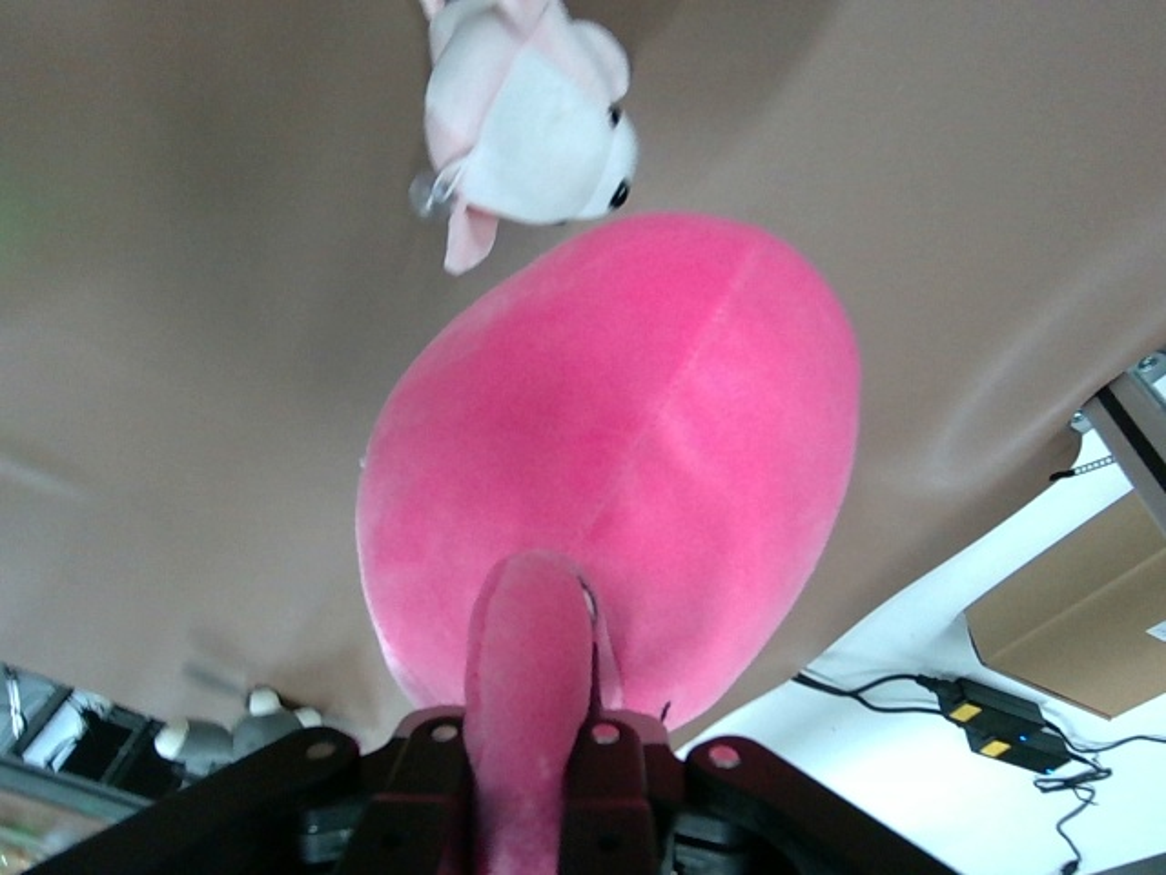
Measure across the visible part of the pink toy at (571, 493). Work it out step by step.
True span: about 12.2 cm
Endpoints: (424, 352), (748, 663)
Span in pixels = sqrt((748 - 424)^2 + (663 - 352)^2) = 449 px
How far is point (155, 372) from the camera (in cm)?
66.9
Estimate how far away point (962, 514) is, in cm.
63.3
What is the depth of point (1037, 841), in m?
1.015
